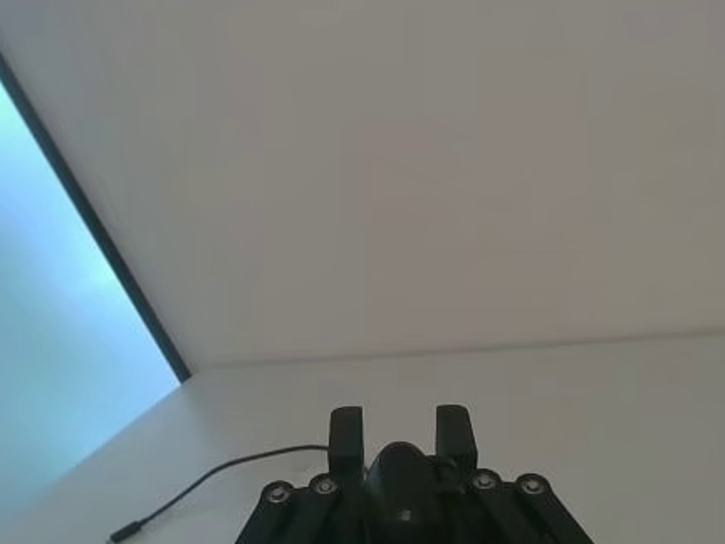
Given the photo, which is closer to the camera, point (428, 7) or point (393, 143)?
point (428, 7)

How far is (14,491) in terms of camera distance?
1120mm

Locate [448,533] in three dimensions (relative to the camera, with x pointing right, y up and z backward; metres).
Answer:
(0.017, -0.051, -0.125)

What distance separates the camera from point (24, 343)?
1111 mm

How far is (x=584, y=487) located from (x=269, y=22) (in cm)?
53.6

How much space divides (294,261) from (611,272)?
40.0cm

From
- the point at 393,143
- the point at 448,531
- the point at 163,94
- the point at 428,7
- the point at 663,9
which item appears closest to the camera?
the point at 448,531

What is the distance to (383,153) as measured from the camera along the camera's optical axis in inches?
27.38

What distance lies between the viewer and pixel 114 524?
75.2 cm

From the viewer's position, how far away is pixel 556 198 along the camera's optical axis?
0.620 m

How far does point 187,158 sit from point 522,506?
31.45 inches

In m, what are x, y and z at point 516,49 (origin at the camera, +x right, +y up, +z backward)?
(0.130, 0.188, -0.566)

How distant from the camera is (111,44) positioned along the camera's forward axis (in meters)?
0.825

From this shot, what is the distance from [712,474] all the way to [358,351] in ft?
1.629

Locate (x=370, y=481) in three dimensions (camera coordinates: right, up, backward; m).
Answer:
(0.002, -0.045, -0.138)

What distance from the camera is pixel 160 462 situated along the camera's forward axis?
0.839 metres

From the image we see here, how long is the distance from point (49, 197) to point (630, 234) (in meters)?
0.917

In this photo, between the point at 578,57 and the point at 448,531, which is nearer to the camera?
the point at 448,531

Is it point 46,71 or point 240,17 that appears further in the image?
point 46,71

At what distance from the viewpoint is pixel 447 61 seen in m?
0.605

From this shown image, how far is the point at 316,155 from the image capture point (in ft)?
2.440

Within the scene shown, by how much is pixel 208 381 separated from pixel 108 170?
34.4 centimetres

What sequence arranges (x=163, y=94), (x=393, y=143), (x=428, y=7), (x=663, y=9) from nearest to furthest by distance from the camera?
(x=663, y=9) → (x=428, y=7) → (x=393, y=143) → (x=163, y=94)
